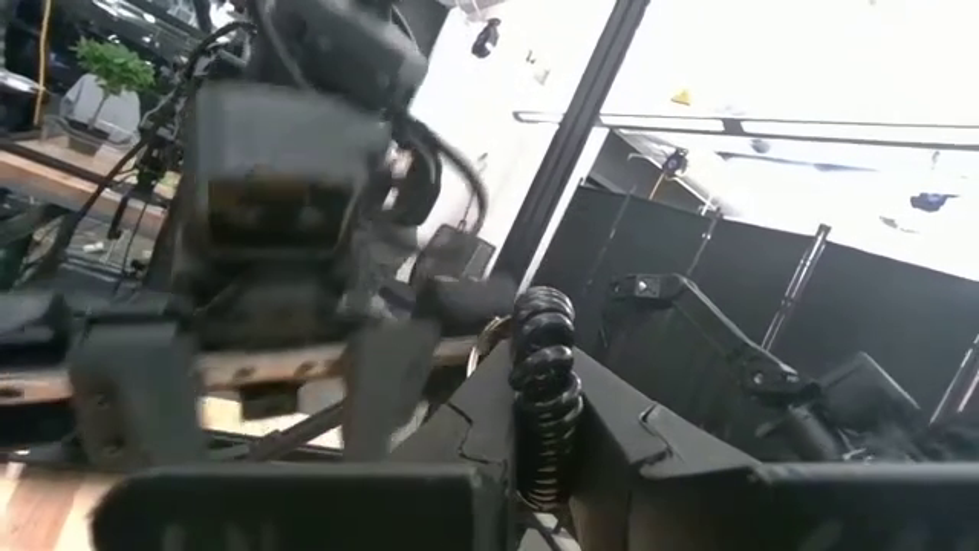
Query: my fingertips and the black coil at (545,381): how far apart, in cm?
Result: Approx. 2.9 centimetres.
